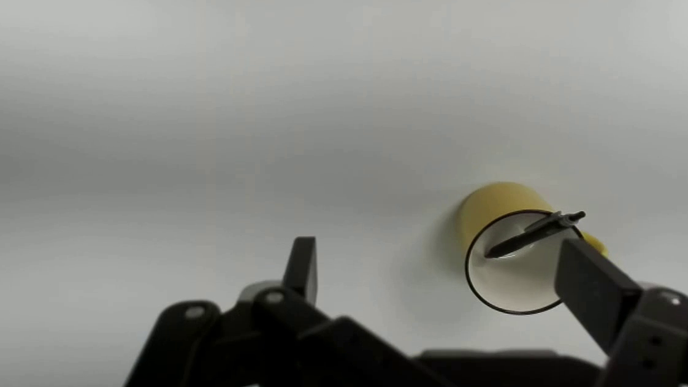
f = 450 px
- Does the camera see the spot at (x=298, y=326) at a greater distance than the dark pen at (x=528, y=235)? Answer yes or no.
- no
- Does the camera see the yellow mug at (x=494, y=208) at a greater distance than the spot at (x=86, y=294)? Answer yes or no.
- no
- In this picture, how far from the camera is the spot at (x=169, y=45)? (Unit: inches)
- roughly 15.9 in
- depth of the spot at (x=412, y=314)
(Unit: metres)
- roughly 0.493 m
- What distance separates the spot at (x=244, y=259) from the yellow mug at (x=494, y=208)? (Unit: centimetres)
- roughly 26.3 cm
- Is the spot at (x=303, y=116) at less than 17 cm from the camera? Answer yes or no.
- no
